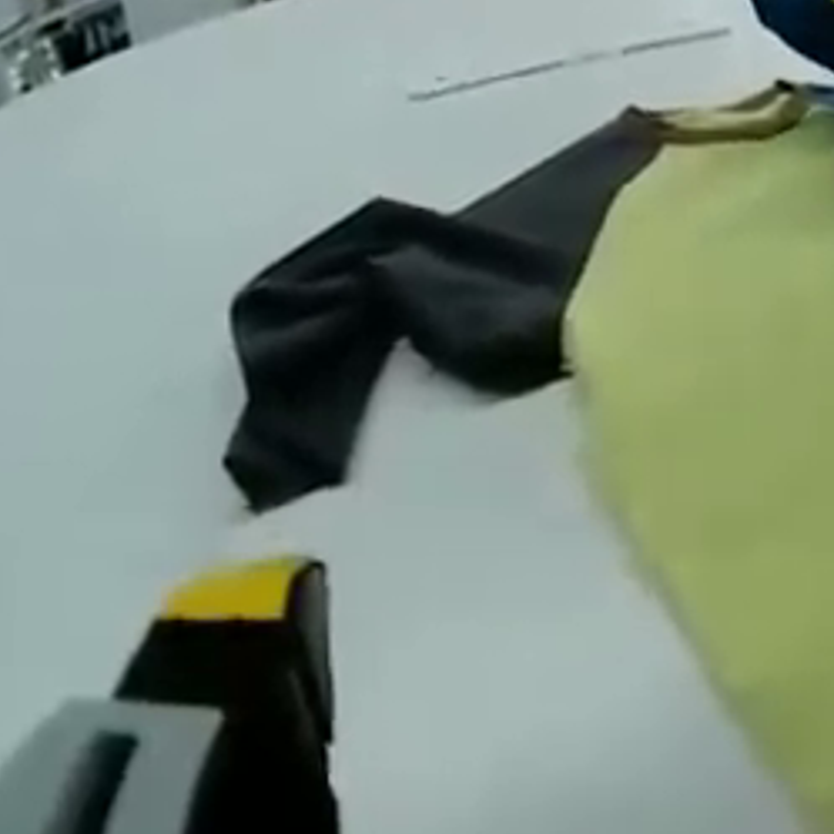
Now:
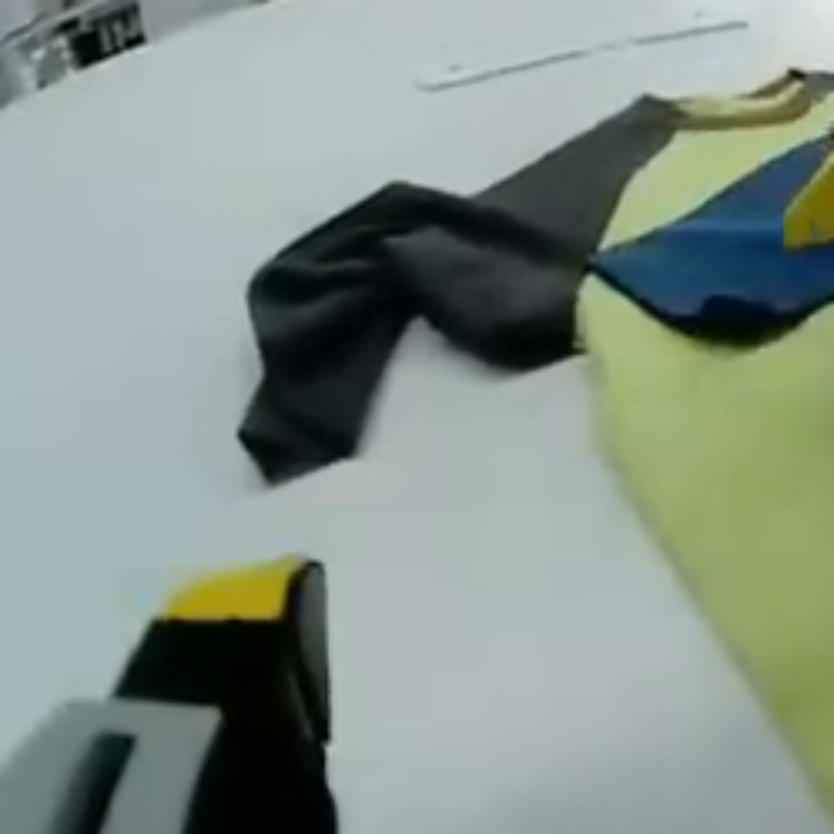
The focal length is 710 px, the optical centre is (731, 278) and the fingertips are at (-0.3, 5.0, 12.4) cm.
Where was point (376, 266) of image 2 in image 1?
[360, 286]
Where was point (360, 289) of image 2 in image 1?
[343, 310]
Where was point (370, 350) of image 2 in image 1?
[354, 373]
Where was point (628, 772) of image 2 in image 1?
[615, 794]
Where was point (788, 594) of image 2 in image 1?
[774, 617]
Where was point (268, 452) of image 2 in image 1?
[252, 479]
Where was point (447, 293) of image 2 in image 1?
[432, 313]
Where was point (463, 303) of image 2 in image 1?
[448, 324]
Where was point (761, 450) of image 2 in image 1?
[746, 473]
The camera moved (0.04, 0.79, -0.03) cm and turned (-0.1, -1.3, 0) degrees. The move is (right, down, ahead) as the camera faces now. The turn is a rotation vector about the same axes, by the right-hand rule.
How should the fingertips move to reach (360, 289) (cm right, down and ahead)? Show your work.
In image 1: (343, 310)
Lens distortion: too large to triangulate
Depth by eye ≈ 26.4 cm
Right of the camera ≈ -15.3 cm
Down from the camera ≈ 0.5 cm
Offset = (right, down, depth) - fingertips = (-15.3, 0.5, 26.4) - (-0.3, 5.0, 12.4) = (-15.0, -4.5, 14.0) cm
Between the fingers? no
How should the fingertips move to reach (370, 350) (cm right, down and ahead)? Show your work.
In image 1: (354, 373)
Lens distortion: too large to triangulate
Depth by eye ≈ 25.5 cm
Right of the camera ≈ -14.4 cm
Down from the camera ≈ 2.8 cm
Offset = (right, down, depth) - fingertips = (-14.4, 2.8, 25.5) - (-0.3, 5.0, 12.4) = (-14.1, -2.2, 13.1) cm
Between the fingers? no
